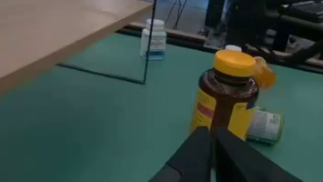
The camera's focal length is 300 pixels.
point-to-point distance the point at [0, 154]–the shelf @ [0, 24] (mm) = 148
measured depth of the point at [73, 10] (mm) = 375
distance camera to the point at [0, 154] (mm) = 345
the shelf @ [0, 24] z distance from camera (mm) = 290
